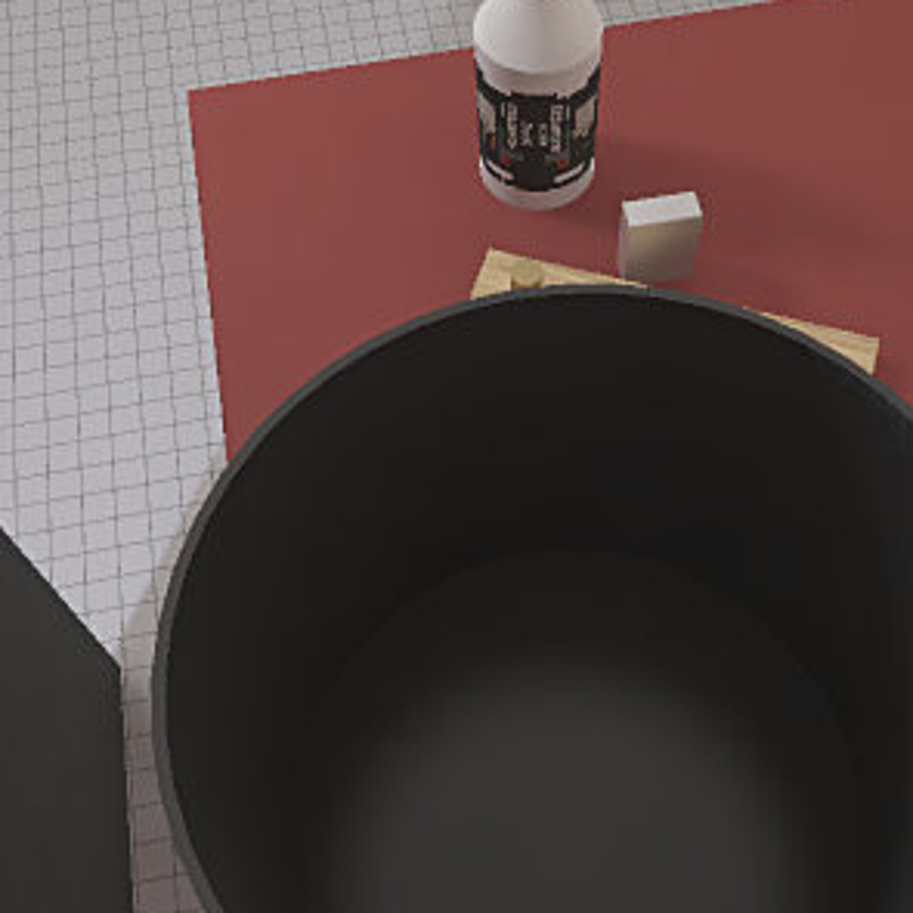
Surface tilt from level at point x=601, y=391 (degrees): 90
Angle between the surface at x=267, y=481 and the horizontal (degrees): 90
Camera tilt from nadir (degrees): 30
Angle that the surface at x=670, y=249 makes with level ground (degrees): 90
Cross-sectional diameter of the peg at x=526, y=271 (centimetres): 1.6
